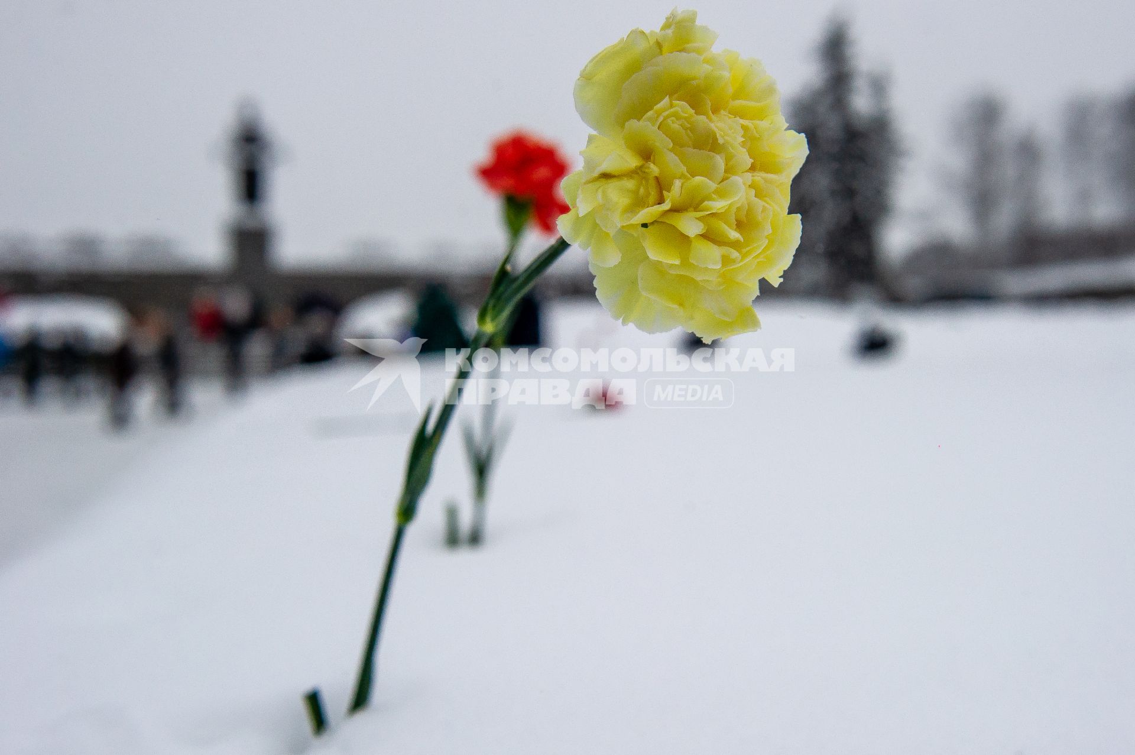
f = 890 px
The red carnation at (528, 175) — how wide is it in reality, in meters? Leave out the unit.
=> 0.060
